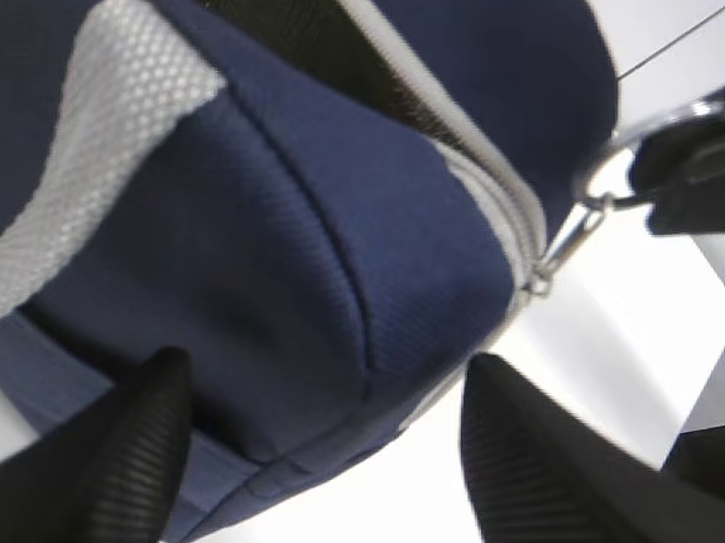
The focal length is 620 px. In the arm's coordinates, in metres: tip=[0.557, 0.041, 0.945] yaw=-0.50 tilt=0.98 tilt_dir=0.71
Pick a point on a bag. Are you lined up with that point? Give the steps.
Bag: pixel (297, 172)
Spot straight below the gripper: (332, 410)
Gap right in the image ≈ -0.030 m
Gap up in the image ≈ 0.019 m
Image right, in the arm's axes = (cos(yaw), sin(yaw)) = (cos(-0.50), sin(-0.50)) = (0.878, -0.479)
Image up, in the arm's axes = (-sin(yaw), cos(yaw)) = (0.479, 0.878)
Move = gap right × image right + gap up × image up = -0.030 × (0.878, -0.479) + 0.019 × (0.479, 0.878) = (-0.017, 0.031) m
Target = tip + move = (0.557, 0.041) + (-0.017, 0.031) = (0.540, 0.072) m
Distance to move = √((-0.017)² + 0.031²) = 0.035 m
Lined up (within 0.02 m)? 0.035 ≥ 0.02, so no
